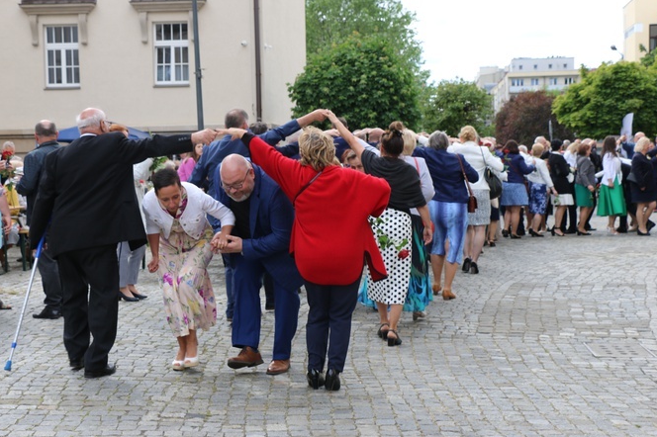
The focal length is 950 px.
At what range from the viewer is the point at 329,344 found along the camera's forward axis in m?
6.81

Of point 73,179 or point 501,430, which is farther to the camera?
point 73,179

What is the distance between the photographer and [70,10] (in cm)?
2960

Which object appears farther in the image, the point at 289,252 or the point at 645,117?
the point at 645,117

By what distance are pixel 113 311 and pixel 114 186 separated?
3.09ft

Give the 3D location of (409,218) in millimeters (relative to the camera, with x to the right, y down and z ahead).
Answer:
(769, -5, 9036)

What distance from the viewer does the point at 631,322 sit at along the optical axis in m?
9.67

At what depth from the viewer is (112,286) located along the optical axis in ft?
23.3

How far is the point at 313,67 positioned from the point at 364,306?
66.0ft

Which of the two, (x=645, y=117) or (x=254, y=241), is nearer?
(x=254, y=241)

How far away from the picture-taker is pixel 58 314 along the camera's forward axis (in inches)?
393

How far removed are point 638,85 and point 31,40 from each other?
2446 centimetres

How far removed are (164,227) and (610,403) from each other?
11.4ft

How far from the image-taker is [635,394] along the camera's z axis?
268 inches

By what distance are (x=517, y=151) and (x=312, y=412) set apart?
1345 cm

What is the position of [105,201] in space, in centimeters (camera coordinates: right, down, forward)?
(-164, -13, 695)

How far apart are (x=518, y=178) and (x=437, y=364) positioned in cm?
1161

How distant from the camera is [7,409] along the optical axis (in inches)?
243

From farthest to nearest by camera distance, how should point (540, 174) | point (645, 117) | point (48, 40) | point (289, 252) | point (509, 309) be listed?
point (645, 117) → point (48, 40) → point (540, 174) → point (509, 309) → point (289, 252)

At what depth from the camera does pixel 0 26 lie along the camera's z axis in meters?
29.8

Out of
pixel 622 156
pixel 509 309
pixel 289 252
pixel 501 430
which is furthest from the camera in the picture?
pixel 622 156

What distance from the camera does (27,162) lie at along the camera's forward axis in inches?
365

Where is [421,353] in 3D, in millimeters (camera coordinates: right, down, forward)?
(804, 1174, 8246)
